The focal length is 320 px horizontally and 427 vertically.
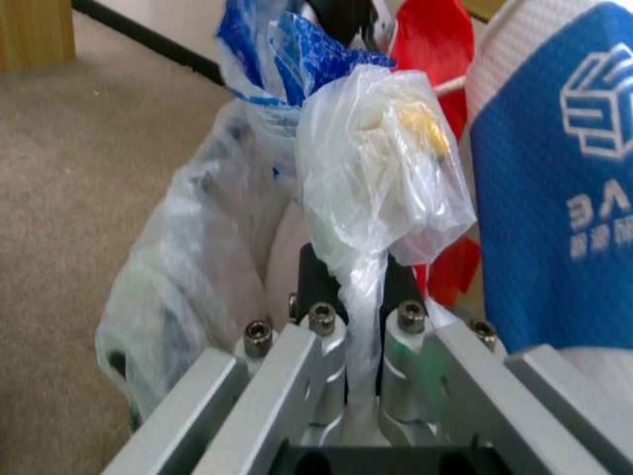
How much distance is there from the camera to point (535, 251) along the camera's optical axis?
13.0 cm

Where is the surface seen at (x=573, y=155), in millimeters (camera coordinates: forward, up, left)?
(116, 22, -94)

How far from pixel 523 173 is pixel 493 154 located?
1.6 centimetres

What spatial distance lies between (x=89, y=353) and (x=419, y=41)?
0.455 metres

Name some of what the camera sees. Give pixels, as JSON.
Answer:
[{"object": "clear bag", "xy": [379, 172]}]

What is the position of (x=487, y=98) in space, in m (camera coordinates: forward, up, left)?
(0.147, 0.048, -0.079)

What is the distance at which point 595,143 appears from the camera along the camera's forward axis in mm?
110

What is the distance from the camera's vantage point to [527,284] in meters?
0.133

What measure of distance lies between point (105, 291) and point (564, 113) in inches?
21.33

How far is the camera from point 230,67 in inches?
4.73

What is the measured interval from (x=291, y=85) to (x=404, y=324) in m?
0.074

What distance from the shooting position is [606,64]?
0.352 feet

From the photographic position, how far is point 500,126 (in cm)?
14.2

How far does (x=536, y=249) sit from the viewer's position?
13.0 centimetres

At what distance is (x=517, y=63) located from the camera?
0.133 metres
